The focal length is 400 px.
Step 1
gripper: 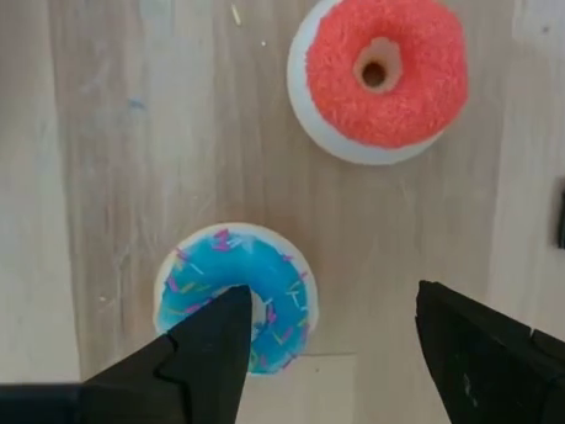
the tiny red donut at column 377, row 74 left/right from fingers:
13mm right
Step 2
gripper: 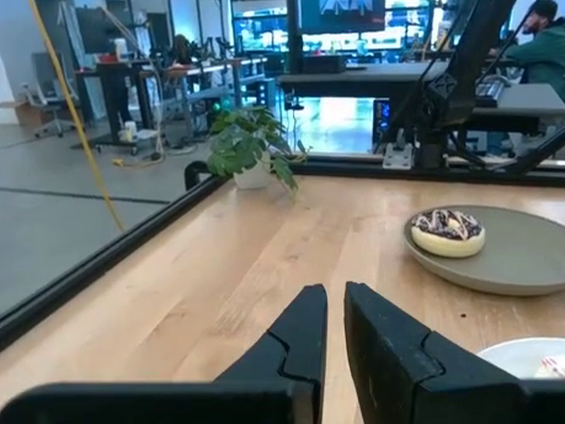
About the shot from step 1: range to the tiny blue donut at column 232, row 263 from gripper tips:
29mm
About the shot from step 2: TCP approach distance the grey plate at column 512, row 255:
303mm
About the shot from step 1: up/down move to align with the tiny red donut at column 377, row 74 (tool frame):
56mm up
